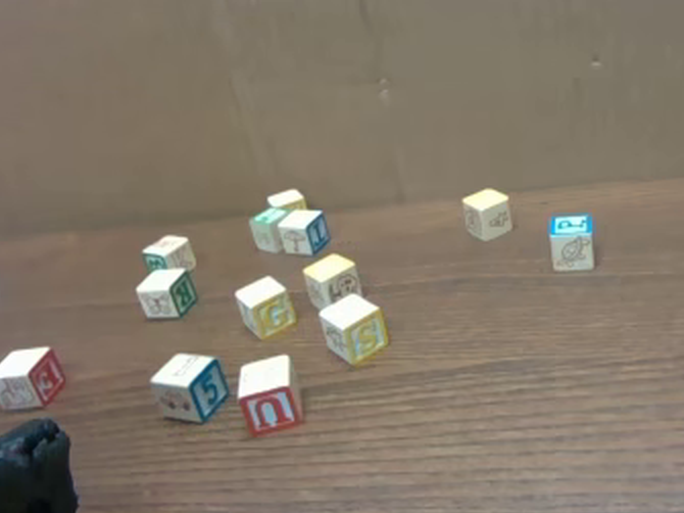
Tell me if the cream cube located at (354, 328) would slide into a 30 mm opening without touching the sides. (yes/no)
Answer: No.
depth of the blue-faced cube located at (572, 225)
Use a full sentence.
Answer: From the viewpoint of this photo, the blue-faced cube located at (572, 225) is 48 cm away.
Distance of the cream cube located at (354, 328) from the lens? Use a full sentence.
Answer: The cream cube located at (354, 328) has a depth from the camera of 42 cm.
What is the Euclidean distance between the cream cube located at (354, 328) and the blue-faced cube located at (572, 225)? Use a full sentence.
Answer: The 3D distance between the cream cube located at (354, 328) and the blue-faced cube located at (572, 225) comes to 18 cm.
